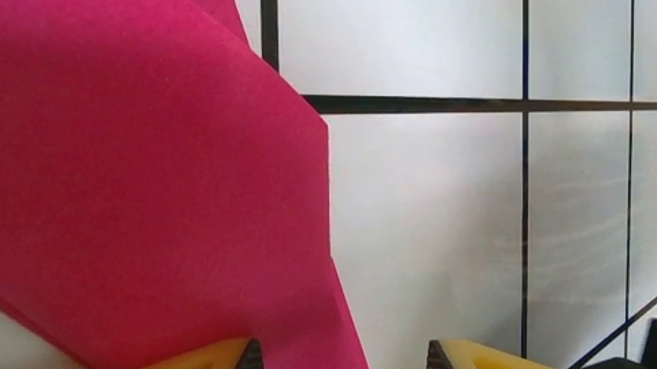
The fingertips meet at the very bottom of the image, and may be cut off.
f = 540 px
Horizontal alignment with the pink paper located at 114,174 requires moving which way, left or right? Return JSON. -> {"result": "left"}
